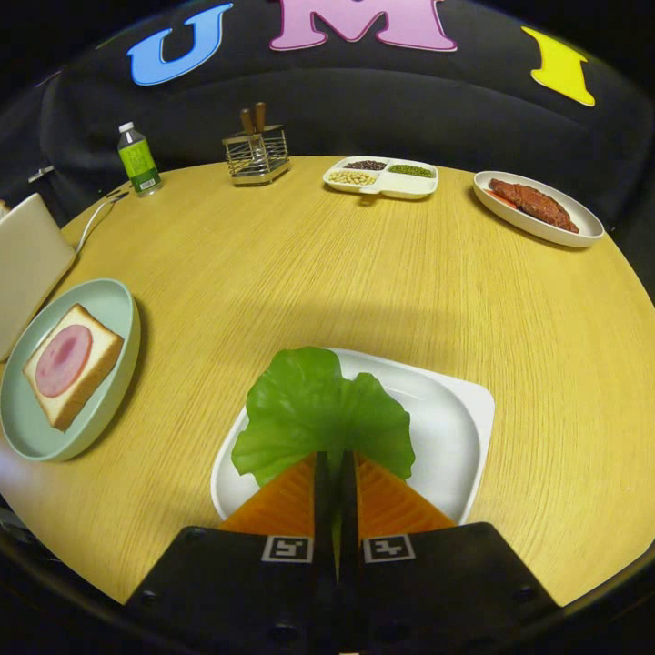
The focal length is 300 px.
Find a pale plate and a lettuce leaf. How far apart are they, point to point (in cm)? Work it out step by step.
Pale plate: at (446, 403), depth ≈ 17.3 cm
Lettuce leaf: at (317, 410), depth ≈ 15.8 cm
Gap across the image ≈ 7.9 cm
Depth gap = 17.3 − 15.8 = 1.5 cm
Straight-line distance = √(gap across the image² + depth gap²) = √(7.9² + 1.5²) = 8.0 cm
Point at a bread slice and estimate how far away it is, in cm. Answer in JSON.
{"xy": [110, 342], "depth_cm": 19.3}
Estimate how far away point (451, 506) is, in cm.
13.3
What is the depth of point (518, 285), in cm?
24.1
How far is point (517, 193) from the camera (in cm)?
31.5
